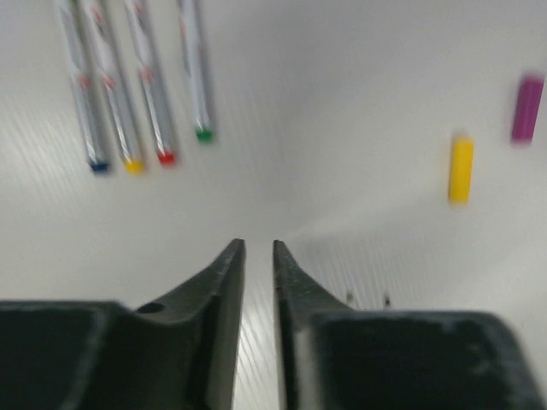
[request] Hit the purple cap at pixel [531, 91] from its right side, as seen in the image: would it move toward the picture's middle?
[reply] Yes
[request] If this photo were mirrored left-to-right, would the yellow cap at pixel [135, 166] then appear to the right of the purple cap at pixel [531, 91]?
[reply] Yes
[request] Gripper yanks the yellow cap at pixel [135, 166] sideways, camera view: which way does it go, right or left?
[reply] Right
